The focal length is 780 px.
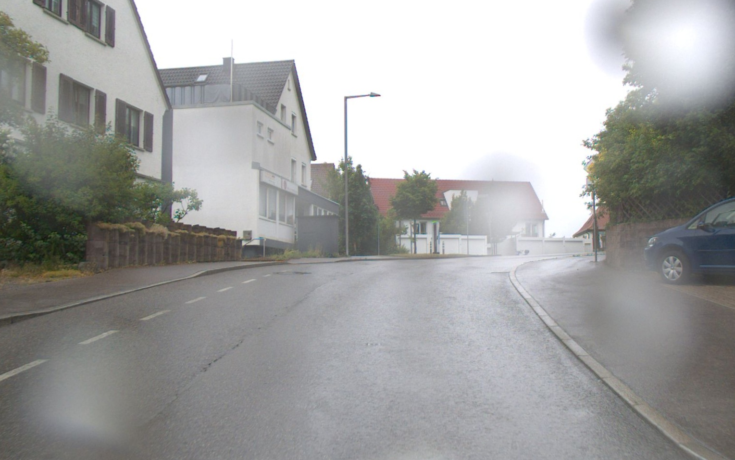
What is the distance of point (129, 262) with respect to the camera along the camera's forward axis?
1885 centimetres

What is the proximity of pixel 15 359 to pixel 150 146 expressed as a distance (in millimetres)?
20499

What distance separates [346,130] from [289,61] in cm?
806

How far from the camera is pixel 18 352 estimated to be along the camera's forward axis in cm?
815

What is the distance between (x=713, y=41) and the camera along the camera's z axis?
49.0 feet

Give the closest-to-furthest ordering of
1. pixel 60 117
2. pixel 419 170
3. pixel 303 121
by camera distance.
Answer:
pixel 60 117, pixel 419 170, pixel 303 121

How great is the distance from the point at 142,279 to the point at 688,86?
12.0 metres

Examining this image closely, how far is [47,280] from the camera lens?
49.3ft

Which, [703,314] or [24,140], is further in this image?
[24,140]

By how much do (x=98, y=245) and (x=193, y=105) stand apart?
66.3ft

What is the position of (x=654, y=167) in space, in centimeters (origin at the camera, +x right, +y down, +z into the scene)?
(660, -137, 1752)

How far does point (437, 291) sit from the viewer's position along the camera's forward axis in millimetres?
14695

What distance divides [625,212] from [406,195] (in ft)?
82.4

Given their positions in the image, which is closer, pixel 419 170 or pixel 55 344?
pixel 55 344

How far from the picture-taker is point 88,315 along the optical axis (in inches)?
428

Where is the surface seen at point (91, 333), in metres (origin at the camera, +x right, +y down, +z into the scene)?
(-3.32, 1.18, 9.53)

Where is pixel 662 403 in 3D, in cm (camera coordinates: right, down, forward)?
(227, 128, 591)

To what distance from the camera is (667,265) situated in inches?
586

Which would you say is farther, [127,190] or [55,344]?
[127,190]

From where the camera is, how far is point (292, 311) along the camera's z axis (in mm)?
11673

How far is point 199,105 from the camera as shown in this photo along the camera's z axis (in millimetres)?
36805

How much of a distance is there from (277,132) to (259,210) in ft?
16.9

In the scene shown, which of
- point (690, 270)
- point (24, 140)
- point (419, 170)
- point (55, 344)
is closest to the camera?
point (55, 344)
